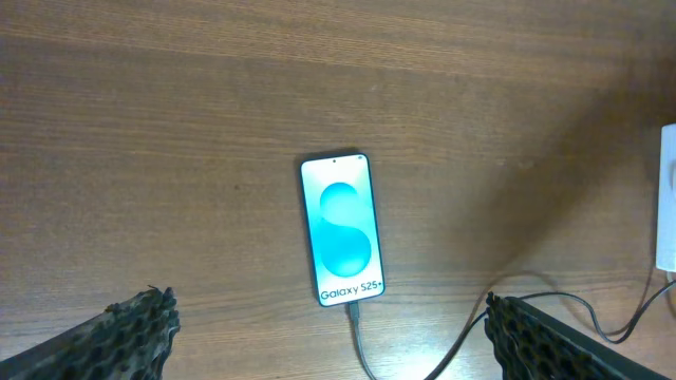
Along the gripper's pointing direction, the phone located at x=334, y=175 lies ahead of the fingertips by 26.2 cm.
Taken left-right from the claw, the phone is located 0.4 cm left.
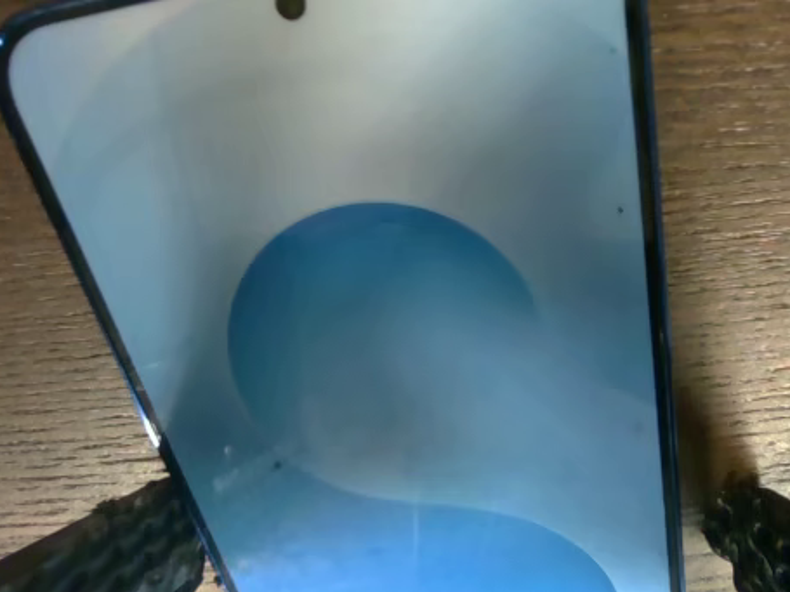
Taken left-right from the claw, the phone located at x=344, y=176 is located 1.7 cm left.
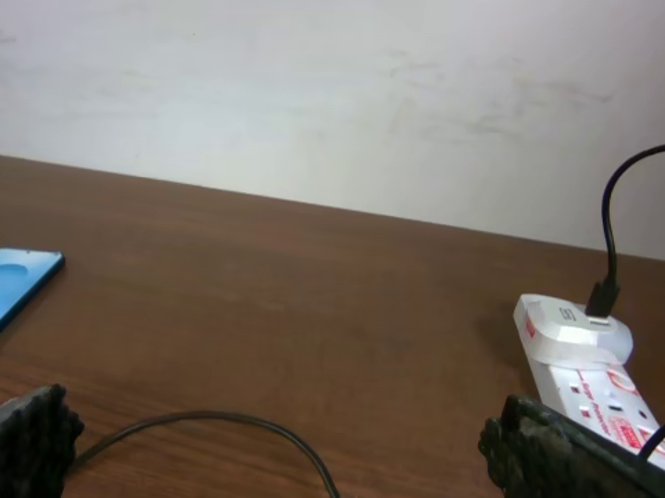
Taken left-right from the claw, the white socket strip is located 21.3 cm right.
